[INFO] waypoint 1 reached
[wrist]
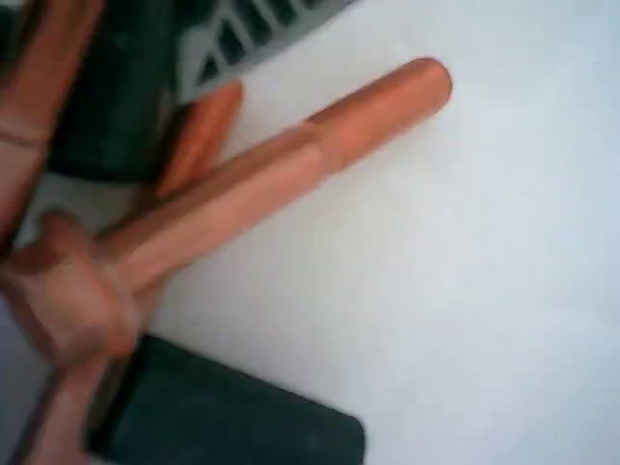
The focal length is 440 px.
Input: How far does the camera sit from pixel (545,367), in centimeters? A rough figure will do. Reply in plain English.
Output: Relative to the camera, pixel (545,367) sits at a depth of 15 cm.
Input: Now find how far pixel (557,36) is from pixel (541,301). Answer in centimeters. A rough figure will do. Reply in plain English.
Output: The actual distance between pixel (541,301) and pixel (557,36) is close to 9 cm.
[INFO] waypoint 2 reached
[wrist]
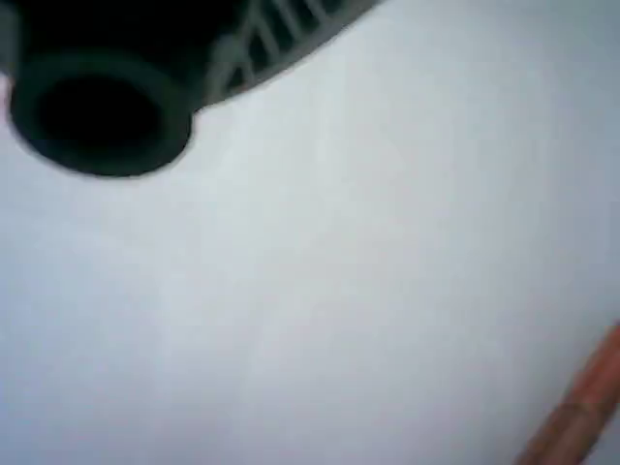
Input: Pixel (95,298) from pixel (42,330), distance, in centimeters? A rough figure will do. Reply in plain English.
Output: Measured point to point, pixel (95,298) and pixel (42,330) are 3 cm apart.
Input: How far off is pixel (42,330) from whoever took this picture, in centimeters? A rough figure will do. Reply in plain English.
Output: The z-distance from the camera to pixel (42,330) is 23 cm.
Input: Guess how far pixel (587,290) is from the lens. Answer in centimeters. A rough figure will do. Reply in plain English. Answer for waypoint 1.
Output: Seen from the camera, pixel (587,290) lies at a depth of 15 cm.
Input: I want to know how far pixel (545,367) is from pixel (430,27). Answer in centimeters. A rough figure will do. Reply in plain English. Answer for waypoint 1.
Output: The estimated distance from pixel (430,27) to pixel (545,367) is 13 cm.
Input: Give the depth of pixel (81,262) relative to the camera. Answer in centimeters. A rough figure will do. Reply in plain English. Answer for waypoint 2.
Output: In camera coordinates, pixel (81,262) has a depth of 22 cm.
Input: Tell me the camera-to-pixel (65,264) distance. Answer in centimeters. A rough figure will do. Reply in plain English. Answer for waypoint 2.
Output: In camera coordinates, pixel (65,264) has a depth of 22 cm.
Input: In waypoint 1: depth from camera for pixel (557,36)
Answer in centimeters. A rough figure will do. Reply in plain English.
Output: Pixel (557,36) sits 15 cm from the camera.
